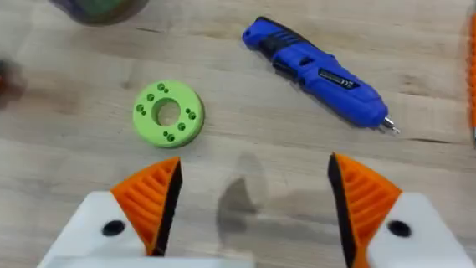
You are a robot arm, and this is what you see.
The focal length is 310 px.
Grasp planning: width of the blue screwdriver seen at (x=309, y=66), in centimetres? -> approx. 5.0 cm
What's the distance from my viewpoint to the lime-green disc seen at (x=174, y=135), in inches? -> approx. 15.1 in
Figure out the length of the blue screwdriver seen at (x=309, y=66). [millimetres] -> approx. 223 mm
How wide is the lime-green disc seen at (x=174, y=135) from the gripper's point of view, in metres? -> approx. 0.090 m
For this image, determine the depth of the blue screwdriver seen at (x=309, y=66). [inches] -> approx. 14.7 in
